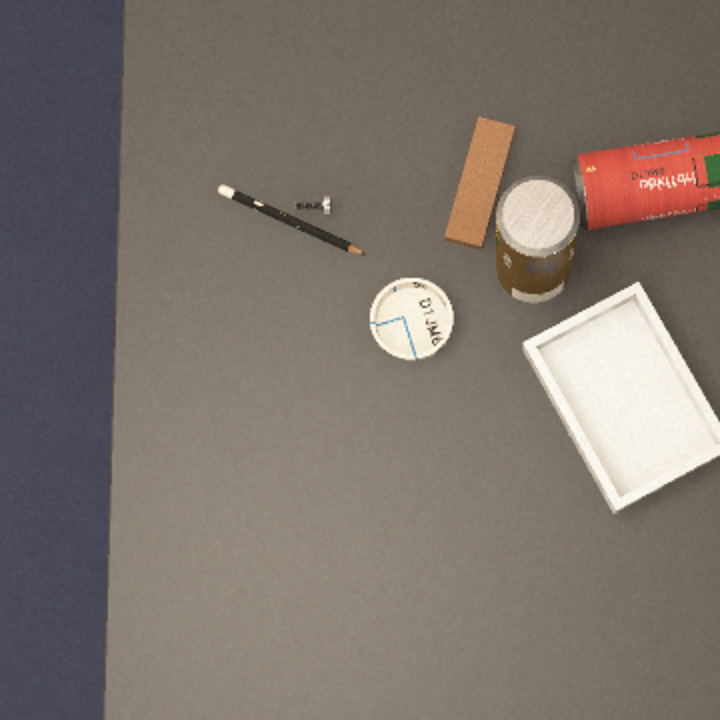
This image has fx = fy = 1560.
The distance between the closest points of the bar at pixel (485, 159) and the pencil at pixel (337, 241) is 2.2 in.
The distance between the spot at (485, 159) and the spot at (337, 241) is 4.8 in.
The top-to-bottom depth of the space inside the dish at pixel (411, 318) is 0.5 in.
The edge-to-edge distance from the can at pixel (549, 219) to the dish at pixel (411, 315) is 1.5 in.
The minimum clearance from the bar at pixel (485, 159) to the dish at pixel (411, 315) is 1.4 in.
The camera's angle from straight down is 12°.
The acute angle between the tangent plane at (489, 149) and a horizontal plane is 0°.
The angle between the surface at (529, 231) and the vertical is 90°.
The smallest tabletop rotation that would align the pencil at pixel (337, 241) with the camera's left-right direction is 26°.
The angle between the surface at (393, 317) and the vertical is 90°.
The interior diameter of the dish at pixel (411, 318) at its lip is 2.1 in.
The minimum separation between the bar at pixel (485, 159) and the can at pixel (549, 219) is 0.5 in.
